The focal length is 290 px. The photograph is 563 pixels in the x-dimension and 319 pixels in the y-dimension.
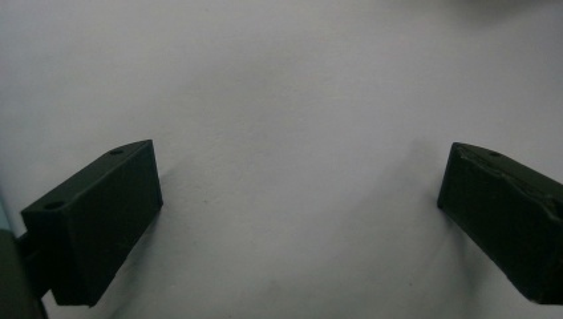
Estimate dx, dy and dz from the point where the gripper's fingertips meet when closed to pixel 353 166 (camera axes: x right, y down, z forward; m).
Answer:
(0.016, 0.001, -0.008)

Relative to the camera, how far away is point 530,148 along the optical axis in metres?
0.109

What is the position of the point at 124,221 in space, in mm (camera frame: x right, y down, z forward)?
(-38, 15, 69)

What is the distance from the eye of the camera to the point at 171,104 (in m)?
0.112

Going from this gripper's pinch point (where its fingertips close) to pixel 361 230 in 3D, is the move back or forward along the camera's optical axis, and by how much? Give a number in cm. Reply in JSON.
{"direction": "back", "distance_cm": 1.7}

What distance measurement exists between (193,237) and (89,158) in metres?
0.048

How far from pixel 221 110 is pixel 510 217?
0.093 metres

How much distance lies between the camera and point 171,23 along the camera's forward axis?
12.9 centimetres

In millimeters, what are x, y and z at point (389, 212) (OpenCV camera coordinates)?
(36, 18, 97)

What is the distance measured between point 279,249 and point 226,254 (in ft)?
0.055

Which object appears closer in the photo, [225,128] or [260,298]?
[260,298]

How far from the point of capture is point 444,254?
9.2cm

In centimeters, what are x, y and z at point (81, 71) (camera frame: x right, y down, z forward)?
(-8.2, -3.6, 11.7)

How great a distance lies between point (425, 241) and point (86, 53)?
0.492 ft

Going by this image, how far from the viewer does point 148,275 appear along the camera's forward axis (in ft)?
0.285

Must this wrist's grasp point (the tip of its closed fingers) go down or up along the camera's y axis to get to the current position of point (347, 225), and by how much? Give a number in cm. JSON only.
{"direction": "down", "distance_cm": 2.0}

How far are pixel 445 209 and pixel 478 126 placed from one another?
0.041 metres

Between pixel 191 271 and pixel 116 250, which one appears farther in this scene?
pixel 191 271

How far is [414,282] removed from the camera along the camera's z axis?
0.088 m

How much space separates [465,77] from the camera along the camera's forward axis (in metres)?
0.122

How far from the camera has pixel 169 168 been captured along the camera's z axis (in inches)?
3.99

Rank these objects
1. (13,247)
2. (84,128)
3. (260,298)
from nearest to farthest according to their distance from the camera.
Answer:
(13,247) → (260,298) → (84,128)

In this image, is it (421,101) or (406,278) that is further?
(421,101)

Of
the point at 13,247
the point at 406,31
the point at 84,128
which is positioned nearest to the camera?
the point at 13,247

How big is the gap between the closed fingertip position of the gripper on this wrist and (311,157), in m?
0.008

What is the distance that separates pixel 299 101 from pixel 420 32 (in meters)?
0.069

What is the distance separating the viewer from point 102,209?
0.201ft
